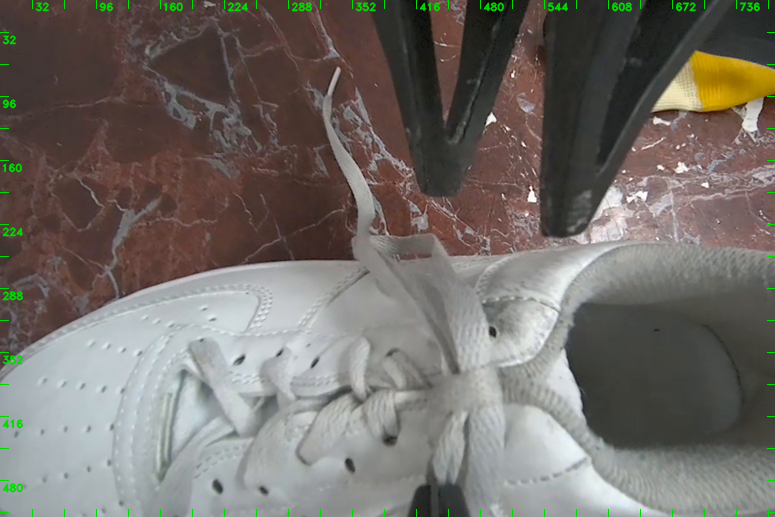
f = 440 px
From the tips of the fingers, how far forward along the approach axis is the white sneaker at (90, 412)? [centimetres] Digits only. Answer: 3.8
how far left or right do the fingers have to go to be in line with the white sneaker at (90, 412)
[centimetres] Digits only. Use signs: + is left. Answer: 10.3
